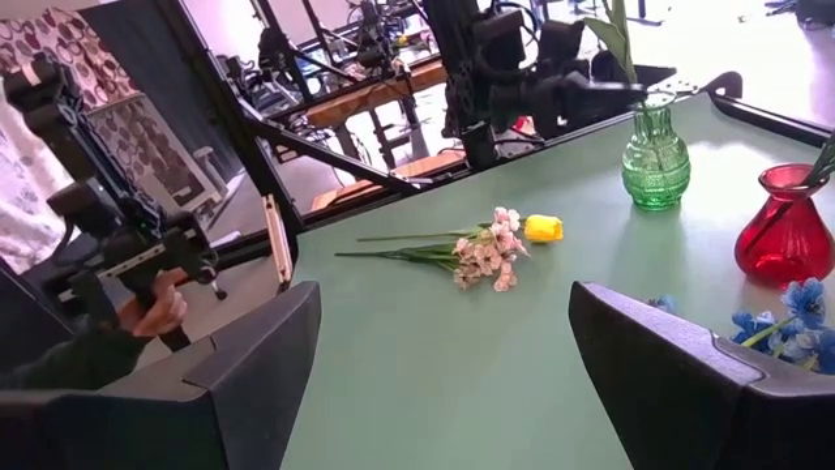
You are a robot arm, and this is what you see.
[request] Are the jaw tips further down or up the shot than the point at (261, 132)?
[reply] Down.
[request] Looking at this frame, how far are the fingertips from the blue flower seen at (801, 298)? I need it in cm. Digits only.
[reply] 26.2
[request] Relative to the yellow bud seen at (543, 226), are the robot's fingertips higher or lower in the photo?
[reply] Lower.
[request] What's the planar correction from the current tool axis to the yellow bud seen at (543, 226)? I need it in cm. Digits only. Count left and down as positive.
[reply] -14.5, 12.2
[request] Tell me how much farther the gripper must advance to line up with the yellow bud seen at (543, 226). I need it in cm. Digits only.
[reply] 39.5
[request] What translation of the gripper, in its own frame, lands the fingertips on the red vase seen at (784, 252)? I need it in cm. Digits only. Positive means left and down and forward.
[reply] -30.3, 8.7, 23.4
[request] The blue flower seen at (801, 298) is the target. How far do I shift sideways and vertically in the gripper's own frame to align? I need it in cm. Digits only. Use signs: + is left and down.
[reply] -21.9, 7.0
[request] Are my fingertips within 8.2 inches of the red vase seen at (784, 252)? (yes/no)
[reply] No.
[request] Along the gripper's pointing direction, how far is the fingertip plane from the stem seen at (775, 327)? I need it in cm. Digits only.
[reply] 13.1
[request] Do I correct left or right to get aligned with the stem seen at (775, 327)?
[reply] right
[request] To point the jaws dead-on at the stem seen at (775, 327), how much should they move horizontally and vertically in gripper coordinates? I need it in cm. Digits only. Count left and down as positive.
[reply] -21.5, 9.3
